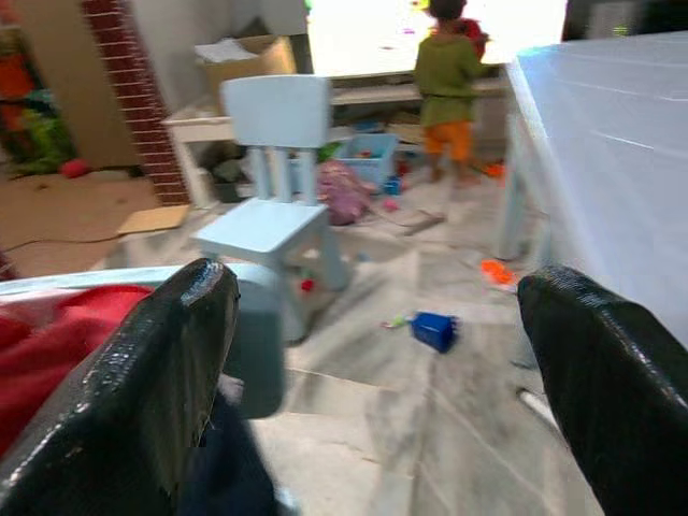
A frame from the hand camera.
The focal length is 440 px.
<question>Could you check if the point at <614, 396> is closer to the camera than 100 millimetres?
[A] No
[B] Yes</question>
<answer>[B]</answer>
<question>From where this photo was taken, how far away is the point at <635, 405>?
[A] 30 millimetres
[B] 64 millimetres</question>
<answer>[B]</answer>
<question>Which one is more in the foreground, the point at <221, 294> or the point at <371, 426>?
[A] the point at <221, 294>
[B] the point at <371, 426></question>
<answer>[A]</answer>
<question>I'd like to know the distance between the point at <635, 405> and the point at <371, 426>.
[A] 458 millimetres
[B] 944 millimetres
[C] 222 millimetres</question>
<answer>[B]</answer>
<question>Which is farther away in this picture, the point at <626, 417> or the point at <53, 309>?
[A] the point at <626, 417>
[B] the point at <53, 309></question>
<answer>[B]</answer>
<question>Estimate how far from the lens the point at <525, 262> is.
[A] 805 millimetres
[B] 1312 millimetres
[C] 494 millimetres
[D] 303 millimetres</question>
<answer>[B]</answer>
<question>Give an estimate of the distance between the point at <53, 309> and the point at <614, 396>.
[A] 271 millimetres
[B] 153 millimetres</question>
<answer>[A]</answer>
